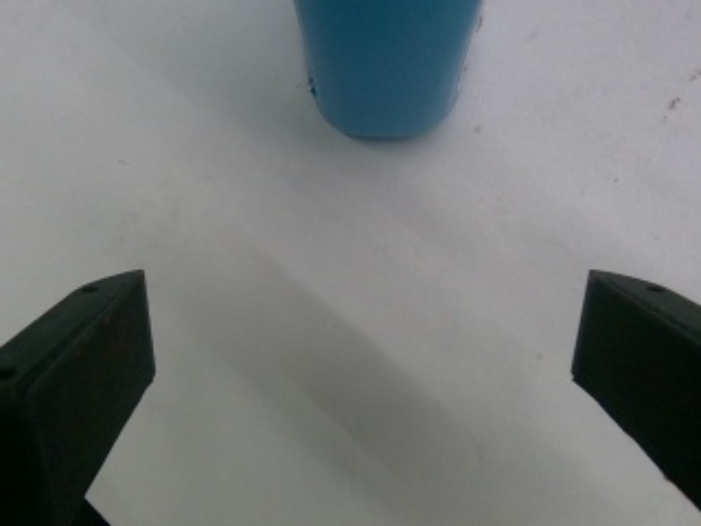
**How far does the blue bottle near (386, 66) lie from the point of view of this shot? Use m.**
0.107 meters

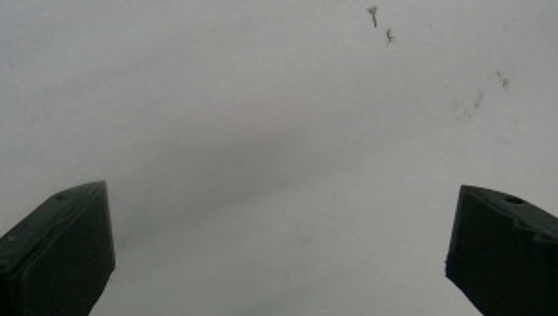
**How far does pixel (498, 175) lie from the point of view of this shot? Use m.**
0.176 meters

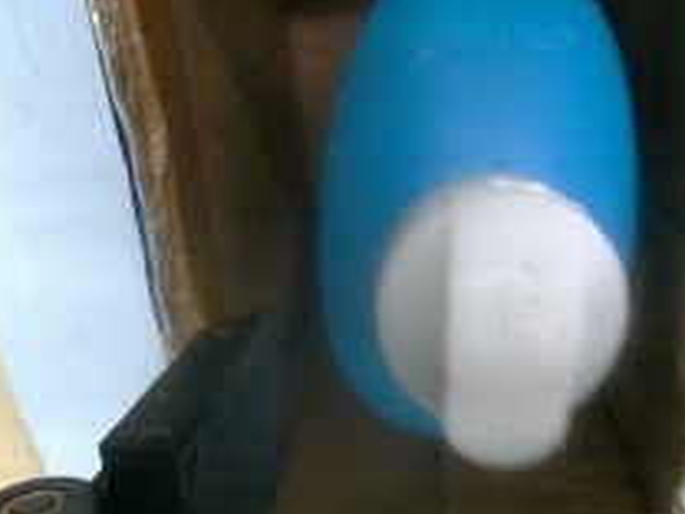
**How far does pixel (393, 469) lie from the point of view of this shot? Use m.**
0.156 meters

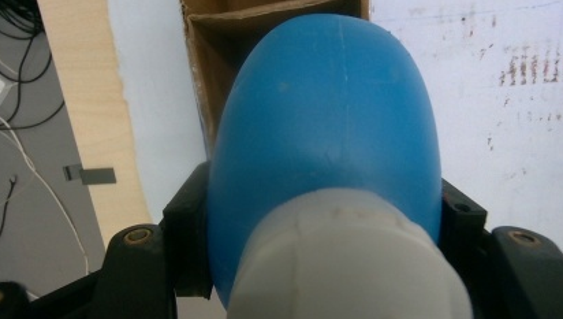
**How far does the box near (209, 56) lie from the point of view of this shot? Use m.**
0.193 meters

